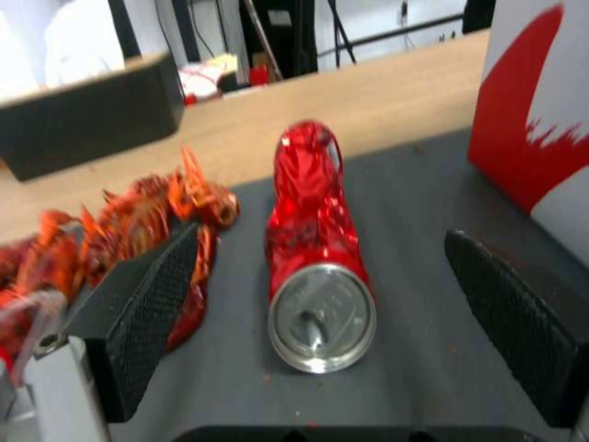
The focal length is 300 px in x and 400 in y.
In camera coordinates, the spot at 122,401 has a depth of 7 centimetres.
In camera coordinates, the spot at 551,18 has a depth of 22 centimetres.
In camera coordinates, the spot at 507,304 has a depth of 9 centimetres.
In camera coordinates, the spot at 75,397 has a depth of 6 centimetres.
